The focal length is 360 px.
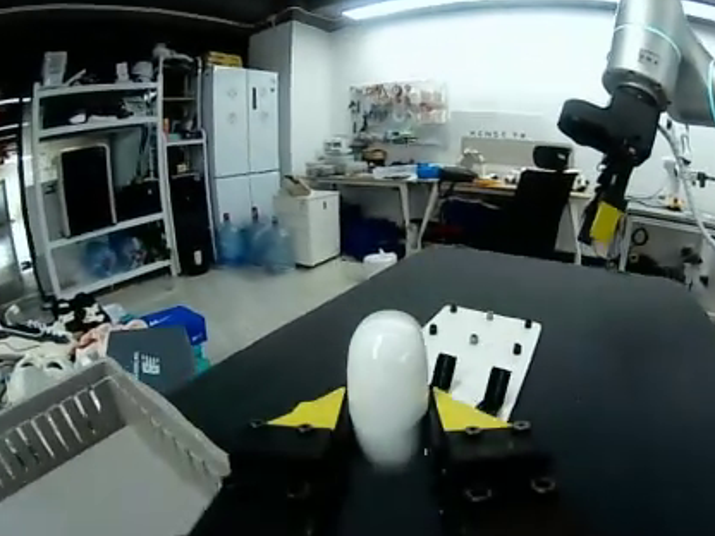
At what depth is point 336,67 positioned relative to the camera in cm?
378.4

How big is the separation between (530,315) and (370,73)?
146.51 inches

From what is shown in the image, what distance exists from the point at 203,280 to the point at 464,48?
318.8 centimetres

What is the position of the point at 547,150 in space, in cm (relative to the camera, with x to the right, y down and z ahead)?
(111.8, -70.2, 186.3)

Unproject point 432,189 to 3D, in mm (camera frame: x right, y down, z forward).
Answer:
(658, -695, 3123)

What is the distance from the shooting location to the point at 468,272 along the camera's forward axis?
0.750 meters

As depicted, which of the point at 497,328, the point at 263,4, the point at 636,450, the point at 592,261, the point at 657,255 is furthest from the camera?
the point at 263,4

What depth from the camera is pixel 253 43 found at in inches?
141.39

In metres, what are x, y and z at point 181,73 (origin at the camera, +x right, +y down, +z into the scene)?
(-1.760, -1.847, 2.849)

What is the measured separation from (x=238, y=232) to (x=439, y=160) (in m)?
2.008

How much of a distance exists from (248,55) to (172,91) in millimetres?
1243

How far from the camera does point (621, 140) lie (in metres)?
0.288

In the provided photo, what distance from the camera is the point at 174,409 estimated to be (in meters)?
0.241

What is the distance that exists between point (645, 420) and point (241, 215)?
3.501 meters

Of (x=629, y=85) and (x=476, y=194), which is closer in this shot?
(x=629, y=85)

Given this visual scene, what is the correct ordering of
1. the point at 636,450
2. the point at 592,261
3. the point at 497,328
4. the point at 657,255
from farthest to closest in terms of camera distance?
1. the point at 592,261
2. the point at 657,255
3. the point at 497,328
4. the point at 636,450

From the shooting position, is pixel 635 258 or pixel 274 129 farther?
pixel 274 129

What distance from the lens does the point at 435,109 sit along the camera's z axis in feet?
10.493

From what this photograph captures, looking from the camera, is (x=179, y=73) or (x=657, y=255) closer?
(x=657, y=255)

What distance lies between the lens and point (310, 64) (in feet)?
11.786

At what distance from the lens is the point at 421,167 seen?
3029mm

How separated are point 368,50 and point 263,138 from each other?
150.6 cm

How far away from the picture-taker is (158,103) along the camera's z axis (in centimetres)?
253.6
